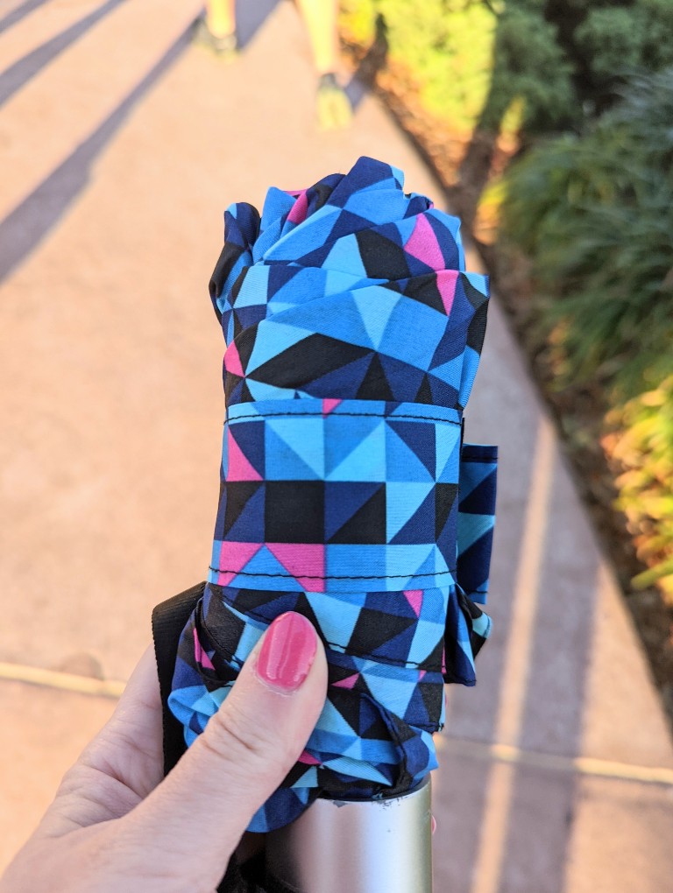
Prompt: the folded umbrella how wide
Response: I'd estimate 0.076m.

